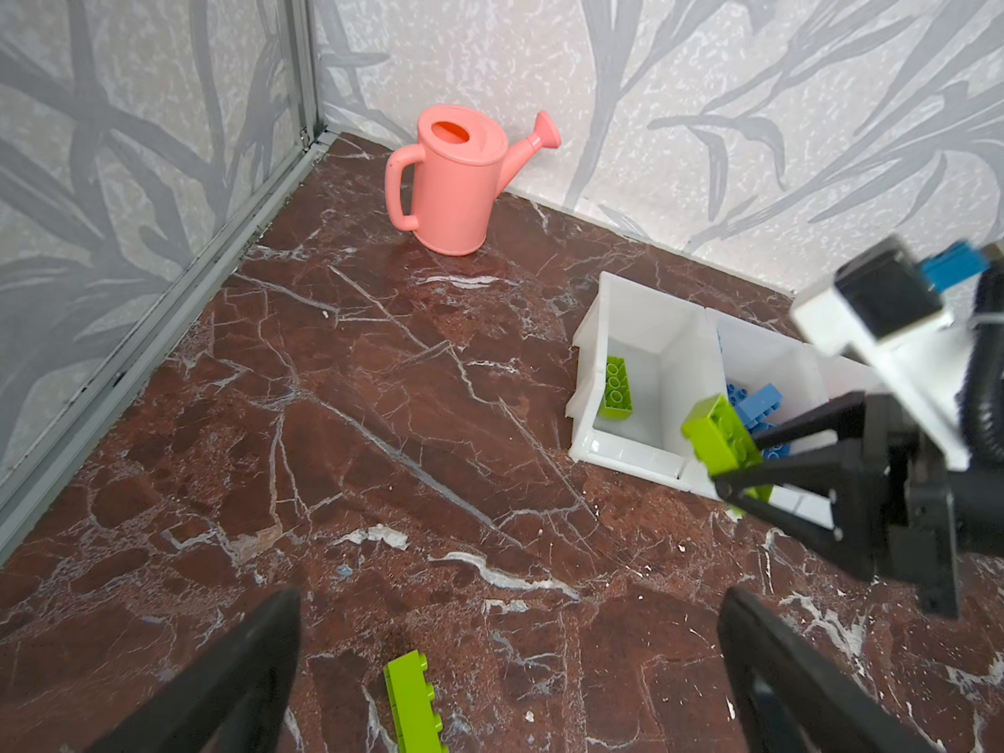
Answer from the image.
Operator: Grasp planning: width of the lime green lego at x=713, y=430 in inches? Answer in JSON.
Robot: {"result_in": 1.4}
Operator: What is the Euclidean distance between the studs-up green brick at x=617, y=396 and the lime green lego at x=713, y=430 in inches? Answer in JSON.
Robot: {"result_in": 7.3}
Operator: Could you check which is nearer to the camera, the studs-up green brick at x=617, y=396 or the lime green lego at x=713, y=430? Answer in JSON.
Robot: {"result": "lime green lego"}
